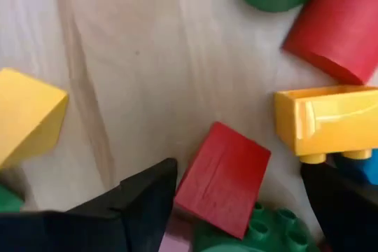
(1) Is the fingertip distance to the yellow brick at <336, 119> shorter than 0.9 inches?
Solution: no
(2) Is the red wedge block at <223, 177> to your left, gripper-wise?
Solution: yes
